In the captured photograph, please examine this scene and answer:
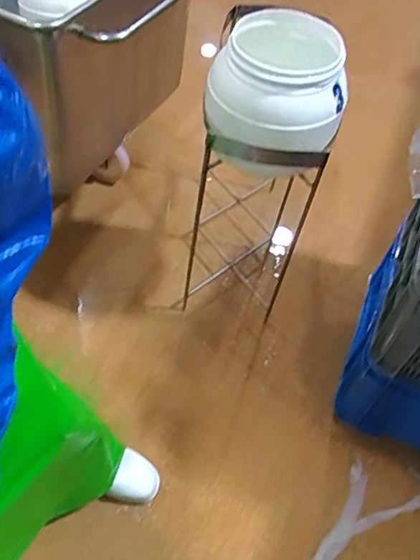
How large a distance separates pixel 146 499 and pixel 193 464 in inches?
5.44

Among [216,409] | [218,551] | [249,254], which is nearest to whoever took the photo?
[218,551]

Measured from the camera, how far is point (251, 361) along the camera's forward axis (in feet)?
4.76

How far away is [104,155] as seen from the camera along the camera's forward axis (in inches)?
67.76

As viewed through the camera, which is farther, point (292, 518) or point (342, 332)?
point (342, 332)

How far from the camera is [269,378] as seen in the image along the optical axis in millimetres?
1429

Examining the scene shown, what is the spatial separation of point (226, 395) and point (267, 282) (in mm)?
359

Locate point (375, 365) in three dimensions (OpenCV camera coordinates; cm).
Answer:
(34.0, 17.4, 118.4)

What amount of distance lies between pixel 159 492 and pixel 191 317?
465 mm

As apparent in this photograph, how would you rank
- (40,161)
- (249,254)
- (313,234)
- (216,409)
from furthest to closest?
(313,234), (249,254), (216,409), (40,161)

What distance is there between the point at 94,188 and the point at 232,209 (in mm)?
442

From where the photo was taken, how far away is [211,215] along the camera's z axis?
174.5 cm

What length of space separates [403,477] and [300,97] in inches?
34.38

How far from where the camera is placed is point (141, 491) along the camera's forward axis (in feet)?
3.85

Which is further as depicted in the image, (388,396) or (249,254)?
(249,254)

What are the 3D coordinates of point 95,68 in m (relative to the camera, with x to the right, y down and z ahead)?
(-0.276, -0.511, 1.315)

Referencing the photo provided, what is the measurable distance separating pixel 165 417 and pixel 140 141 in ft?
3.33

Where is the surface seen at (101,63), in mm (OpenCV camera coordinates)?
(-266, -530, 1333)

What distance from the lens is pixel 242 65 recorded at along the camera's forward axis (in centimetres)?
99.5

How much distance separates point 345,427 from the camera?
135.3 cm

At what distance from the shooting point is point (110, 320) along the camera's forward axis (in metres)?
1.49

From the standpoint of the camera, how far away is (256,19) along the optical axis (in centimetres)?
107.7

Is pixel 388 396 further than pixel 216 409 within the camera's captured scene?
No
